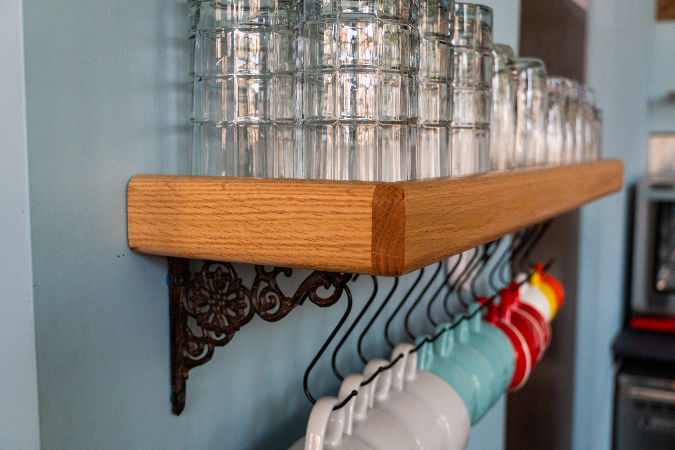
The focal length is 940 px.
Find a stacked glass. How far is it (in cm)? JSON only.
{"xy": [503, 108], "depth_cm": 90.7}
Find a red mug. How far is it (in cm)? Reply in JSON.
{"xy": [517, 348], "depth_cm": 110.1}
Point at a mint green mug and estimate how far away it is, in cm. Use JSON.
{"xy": [468, 366], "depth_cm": 96.4}
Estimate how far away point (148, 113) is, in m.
0.724
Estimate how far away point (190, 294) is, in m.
0.754
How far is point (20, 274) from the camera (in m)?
0.662
